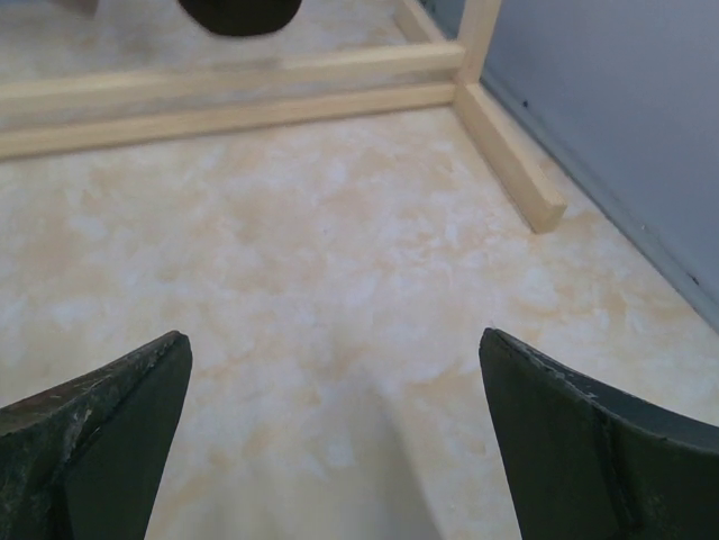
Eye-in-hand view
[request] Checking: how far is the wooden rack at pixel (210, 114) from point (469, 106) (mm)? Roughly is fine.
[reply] 176
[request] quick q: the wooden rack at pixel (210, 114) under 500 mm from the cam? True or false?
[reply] True
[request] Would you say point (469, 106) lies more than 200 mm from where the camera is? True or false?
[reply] True
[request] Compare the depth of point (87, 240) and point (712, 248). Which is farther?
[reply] point (712, 248)
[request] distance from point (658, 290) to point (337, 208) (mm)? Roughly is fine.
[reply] 187
